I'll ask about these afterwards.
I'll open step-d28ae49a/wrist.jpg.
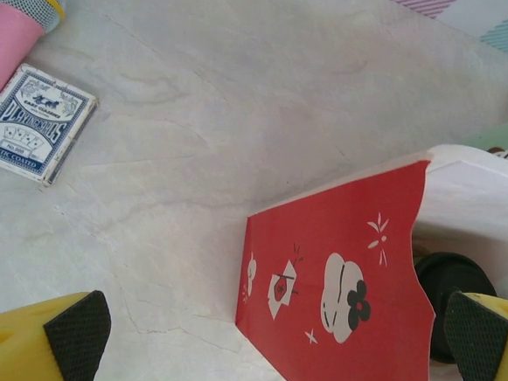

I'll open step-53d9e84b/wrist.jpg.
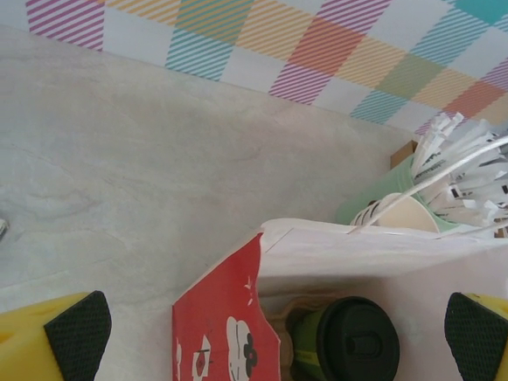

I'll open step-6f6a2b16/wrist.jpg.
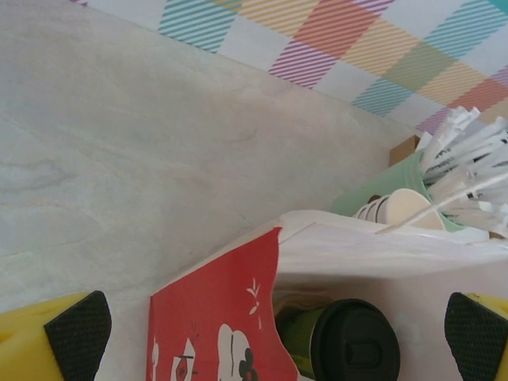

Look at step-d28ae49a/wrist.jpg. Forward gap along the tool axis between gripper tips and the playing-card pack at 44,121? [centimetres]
22.2 centimeters
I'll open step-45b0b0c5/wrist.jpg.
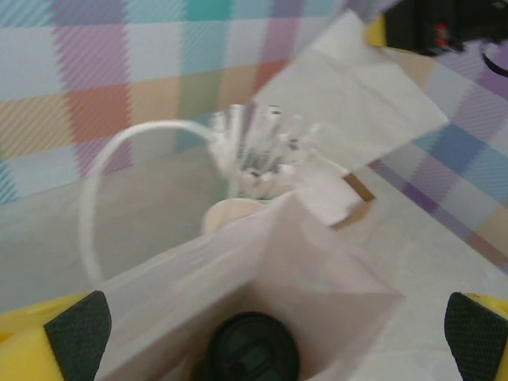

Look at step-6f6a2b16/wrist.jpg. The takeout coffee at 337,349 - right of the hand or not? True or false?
True
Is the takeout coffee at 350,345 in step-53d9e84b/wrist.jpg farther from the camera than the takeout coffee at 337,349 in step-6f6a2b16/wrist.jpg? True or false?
True
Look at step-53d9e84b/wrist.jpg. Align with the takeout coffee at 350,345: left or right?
Right
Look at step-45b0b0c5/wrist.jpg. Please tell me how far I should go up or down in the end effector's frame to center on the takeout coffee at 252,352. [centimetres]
Down: 20.3 centimeters
